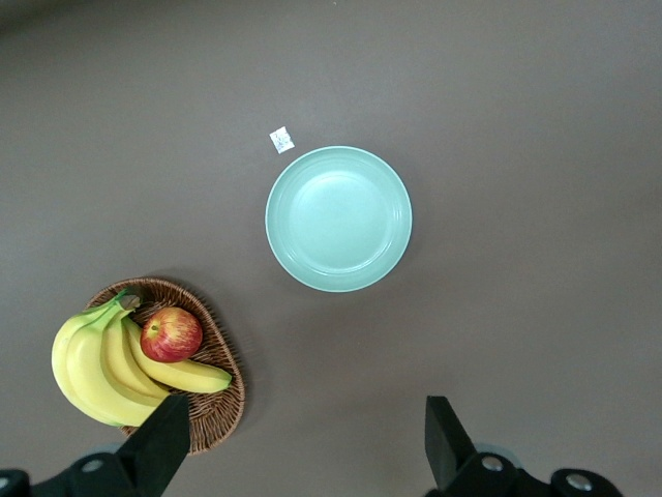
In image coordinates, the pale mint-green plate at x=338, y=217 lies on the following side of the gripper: right.
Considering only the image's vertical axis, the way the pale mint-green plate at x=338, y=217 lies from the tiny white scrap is down.
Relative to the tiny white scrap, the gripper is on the right.
